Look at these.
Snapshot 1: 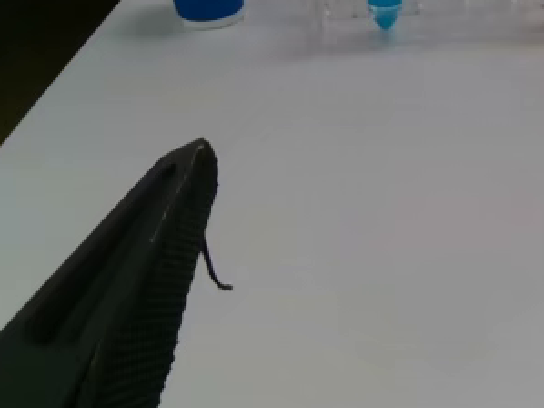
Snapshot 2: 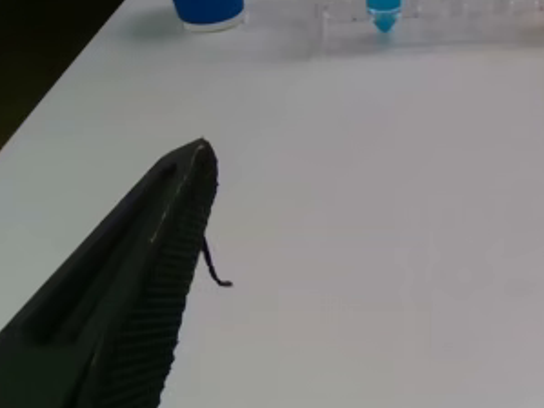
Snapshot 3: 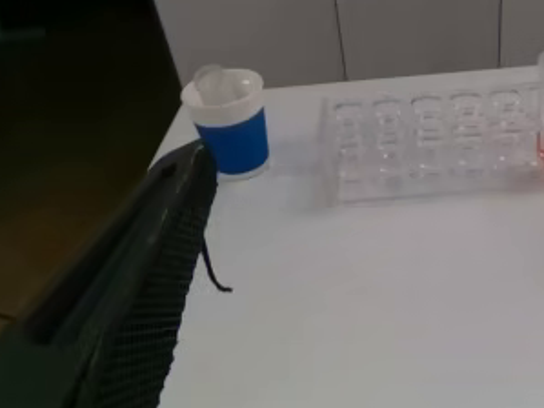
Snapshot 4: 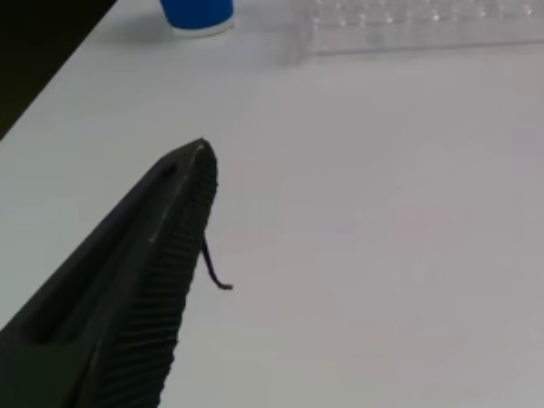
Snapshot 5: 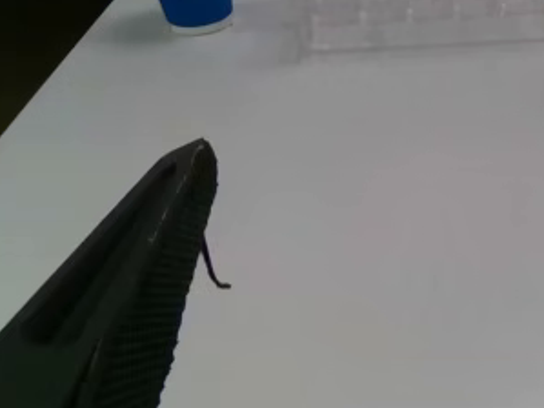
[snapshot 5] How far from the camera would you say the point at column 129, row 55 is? 51.8 cm
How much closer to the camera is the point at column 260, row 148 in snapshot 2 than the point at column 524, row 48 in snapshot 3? 93.6 cm
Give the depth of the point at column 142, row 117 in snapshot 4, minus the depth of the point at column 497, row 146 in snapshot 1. 9.7 cm
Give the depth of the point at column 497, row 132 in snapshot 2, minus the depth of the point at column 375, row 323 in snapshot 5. 9.1 cm
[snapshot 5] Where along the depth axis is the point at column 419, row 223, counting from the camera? 31.3 cm
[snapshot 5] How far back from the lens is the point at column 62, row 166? 40.7 cm
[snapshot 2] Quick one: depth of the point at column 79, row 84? 49.3 cm
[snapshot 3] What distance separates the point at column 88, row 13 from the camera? 336.8 cm
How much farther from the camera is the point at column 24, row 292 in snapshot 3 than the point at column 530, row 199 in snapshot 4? 142.3 cm
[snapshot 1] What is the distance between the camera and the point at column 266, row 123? 40.7 cm
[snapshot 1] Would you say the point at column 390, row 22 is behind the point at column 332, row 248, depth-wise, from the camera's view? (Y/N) Y
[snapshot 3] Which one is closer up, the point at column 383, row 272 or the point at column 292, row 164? the point at column 383, row 272
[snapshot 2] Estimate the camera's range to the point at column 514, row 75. 40.7 cm
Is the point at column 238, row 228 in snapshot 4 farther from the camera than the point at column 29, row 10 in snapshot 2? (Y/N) N
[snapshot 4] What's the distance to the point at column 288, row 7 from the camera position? 56.1 cm
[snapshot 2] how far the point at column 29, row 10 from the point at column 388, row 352 276.3 cm
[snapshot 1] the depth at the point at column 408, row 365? 25.1 cm
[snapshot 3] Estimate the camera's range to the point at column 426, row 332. 41.6 cm
